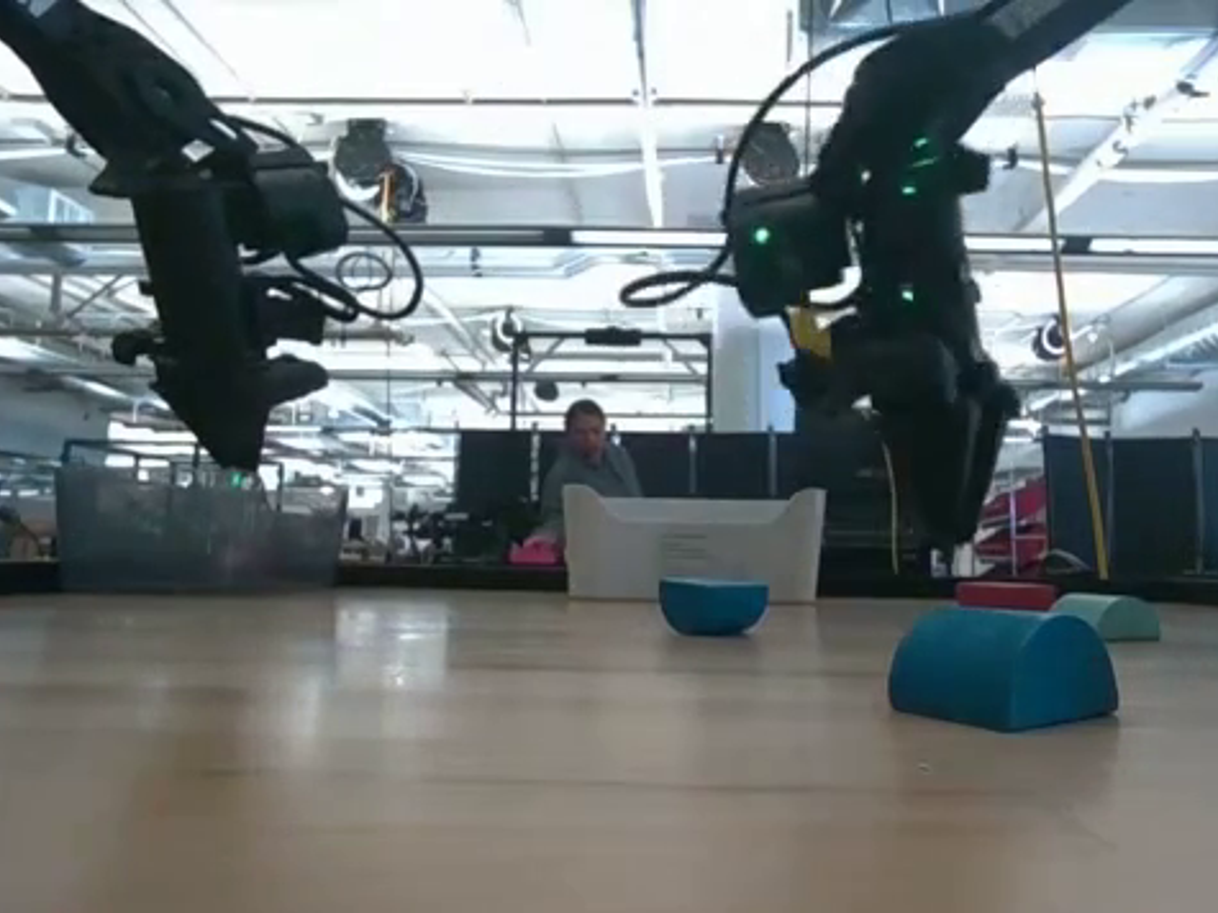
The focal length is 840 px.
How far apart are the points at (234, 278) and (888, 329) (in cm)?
43.1
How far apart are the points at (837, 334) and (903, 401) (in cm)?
7.0
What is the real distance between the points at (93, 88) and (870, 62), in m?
0.453
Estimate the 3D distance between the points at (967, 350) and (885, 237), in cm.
7.9
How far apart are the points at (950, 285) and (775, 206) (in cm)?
11.1
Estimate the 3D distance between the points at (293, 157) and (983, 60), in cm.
47.0
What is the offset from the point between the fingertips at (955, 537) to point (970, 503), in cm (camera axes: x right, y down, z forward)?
1.4, -1.8, 1.4
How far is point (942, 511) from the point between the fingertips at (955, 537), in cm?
3.0
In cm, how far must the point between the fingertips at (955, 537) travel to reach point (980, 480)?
3.9
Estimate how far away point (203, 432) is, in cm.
61.7
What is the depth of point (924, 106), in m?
0.461
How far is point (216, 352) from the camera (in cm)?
56.9
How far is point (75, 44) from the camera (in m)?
0.490
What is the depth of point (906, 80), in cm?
45.6
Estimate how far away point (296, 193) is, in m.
0.589
